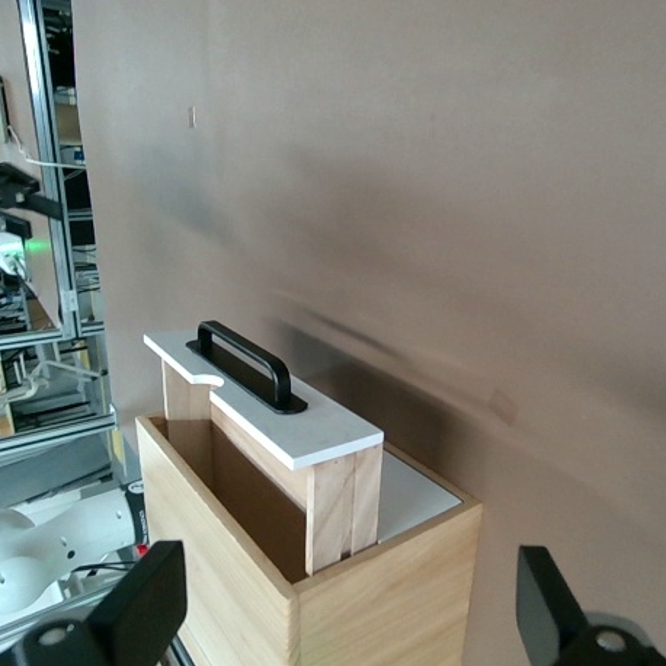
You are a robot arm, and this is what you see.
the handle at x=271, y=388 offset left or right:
Left by 88 millimeters.
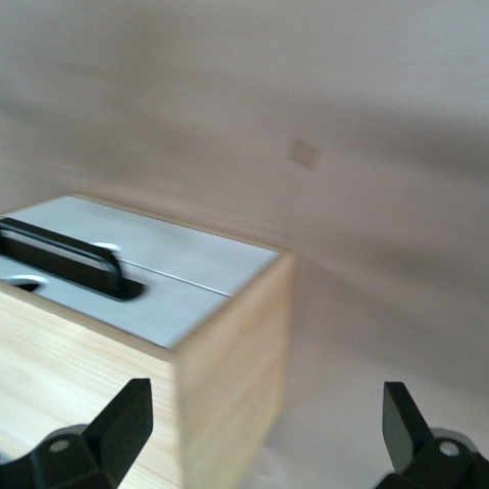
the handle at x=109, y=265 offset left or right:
Left by 154 millimeters.
